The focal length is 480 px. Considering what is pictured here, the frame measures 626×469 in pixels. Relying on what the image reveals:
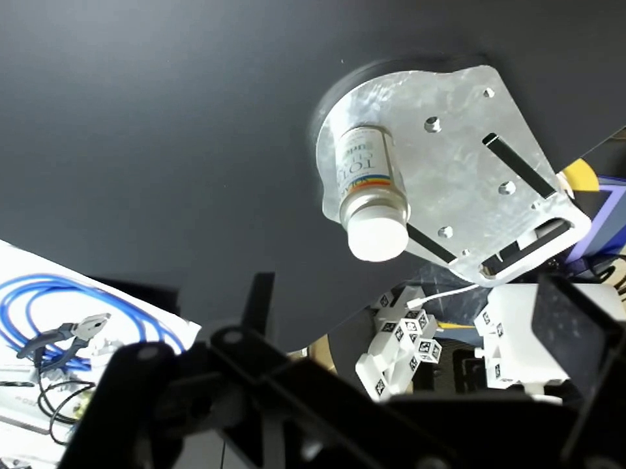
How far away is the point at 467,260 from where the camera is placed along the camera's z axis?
1.603 feet

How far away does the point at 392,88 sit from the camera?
360 mm

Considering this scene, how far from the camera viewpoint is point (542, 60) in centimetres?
36.5

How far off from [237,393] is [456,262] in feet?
1.368

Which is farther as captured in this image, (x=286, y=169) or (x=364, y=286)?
(x=364, y=286)

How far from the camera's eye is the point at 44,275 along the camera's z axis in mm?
555

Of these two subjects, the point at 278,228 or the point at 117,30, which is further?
the point at 278,228

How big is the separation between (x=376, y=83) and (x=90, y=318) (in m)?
0.480

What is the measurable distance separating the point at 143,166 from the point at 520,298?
64.4 centimetres

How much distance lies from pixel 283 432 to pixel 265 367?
0.52 inches

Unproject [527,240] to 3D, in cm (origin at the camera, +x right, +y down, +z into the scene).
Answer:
(21.6, 0.6, 47.9)

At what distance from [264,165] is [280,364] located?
0.349 metres

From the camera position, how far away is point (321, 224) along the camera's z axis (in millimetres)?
483

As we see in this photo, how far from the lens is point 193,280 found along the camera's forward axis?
0.545 metres

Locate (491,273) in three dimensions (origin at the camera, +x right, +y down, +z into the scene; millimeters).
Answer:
(192, 42, 511)

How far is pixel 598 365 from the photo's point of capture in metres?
0.125

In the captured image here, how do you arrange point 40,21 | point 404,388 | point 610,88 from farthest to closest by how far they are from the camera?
point 404,388 → point 610,88 → point 40,21

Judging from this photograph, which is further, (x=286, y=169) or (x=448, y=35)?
(x=286, y=169)

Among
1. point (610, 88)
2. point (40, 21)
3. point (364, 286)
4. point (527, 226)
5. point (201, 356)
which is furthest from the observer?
point (364, 286)

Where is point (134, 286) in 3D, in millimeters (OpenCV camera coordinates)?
(-205, 60, 552)

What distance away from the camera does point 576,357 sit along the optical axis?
13.4 centimetres

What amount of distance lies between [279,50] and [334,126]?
71mm

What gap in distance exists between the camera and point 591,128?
406 mm
